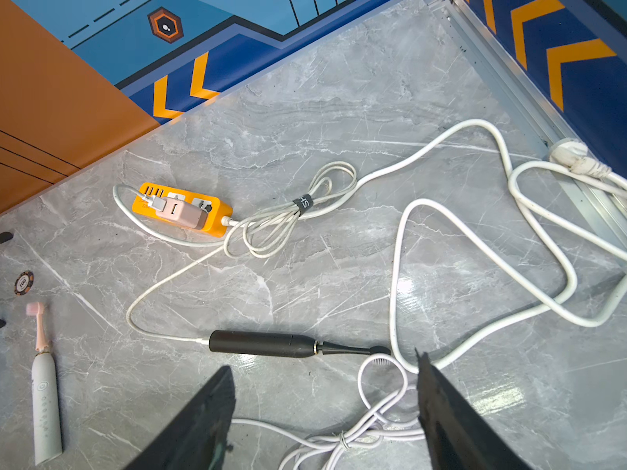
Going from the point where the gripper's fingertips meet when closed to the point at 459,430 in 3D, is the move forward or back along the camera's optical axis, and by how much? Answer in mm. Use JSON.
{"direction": "back", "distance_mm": 26}

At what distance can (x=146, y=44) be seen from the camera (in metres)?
0.420

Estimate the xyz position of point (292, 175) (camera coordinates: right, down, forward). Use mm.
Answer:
(-31, -84, 397)

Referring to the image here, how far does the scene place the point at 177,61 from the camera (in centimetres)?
45.5

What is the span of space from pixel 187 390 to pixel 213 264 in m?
0.154

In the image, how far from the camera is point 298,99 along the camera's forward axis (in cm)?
43.3

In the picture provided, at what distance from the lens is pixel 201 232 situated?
15.45 inches

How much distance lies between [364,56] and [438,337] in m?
0.401

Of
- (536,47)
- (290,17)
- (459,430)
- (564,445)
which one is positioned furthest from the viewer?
(290,17)

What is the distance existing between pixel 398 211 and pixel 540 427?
0.241 metres

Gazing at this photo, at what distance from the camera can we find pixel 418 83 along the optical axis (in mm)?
374

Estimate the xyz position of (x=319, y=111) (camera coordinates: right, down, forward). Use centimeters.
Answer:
(1.1, -18.3, 41.4)

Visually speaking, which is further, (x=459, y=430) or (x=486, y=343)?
(x=486, y=343)

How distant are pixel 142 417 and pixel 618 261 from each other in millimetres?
580

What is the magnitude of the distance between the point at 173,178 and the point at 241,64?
0.231 metres

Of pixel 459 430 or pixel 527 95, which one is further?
pixel 527 95

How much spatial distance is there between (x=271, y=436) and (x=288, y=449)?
2.3 centimetres

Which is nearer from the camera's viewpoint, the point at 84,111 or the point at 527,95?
the point at 527,95

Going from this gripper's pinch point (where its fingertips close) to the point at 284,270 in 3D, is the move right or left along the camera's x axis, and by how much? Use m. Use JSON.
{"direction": "left", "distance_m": 0.044}

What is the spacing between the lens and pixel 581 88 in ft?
1.005

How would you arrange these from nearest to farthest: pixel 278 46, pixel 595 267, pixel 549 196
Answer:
pixel 595 267 → pixel 549 196 → pixel 278 46

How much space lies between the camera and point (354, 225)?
13.61 inches

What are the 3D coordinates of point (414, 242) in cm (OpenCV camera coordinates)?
(12.4, 0.8, 31.7)

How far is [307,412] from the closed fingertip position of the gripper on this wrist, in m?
0.251

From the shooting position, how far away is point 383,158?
1.176 feet

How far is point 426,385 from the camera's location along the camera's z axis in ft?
0.306

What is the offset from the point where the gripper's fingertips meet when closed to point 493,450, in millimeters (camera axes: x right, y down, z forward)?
(36, -2, -36)
